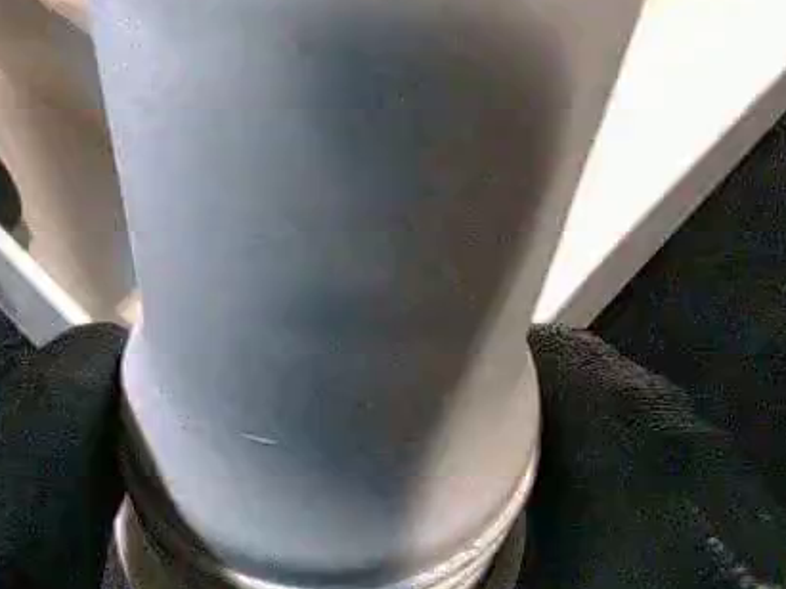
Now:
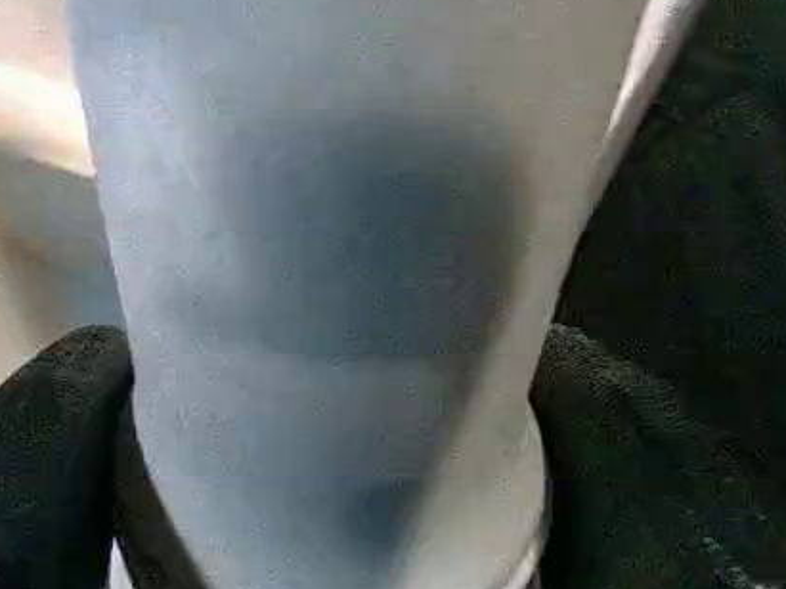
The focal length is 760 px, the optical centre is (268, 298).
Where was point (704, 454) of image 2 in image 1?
on the gripper
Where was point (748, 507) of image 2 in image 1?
on the gripper
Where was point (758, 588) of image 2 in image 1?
on the gripper
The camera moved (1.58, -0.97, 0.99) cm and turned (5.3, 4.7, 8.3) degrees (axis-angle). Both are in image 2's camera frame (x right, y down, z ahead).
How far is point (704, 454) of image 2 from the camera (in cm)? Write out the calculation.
In image 1: it moves with the camera, so can't triangulate
Depth by eye ≈ 7.2 cm
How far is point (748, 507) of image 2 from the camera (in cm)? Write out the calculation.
In image 1: it moves with the camera, so can't triangulate
Depth by eye ≈ 6.7 cm
